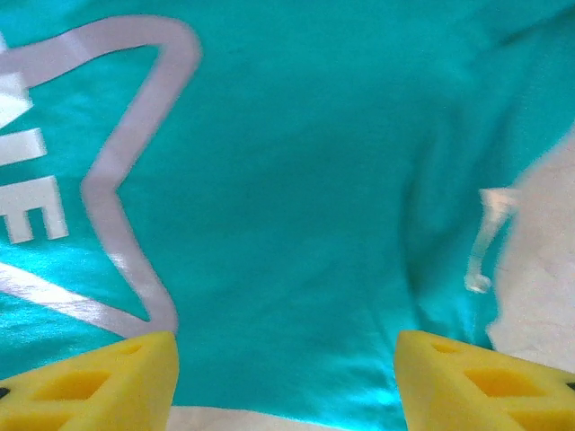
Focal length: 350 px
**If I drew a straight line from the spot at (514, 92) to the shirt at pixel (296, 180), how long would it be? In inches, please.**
3.6 inches

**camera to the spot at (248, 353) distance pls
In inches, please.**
6.4 inches

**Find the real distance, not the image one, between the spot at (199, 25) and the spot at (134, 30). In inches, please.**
0.9 inches

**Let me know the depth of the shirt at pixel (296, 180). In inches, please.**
5.8 inches

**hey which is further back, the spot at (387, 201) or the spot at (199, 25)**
The spot at (387, 201)

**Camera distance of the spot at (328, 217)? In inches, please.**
6.0 inches

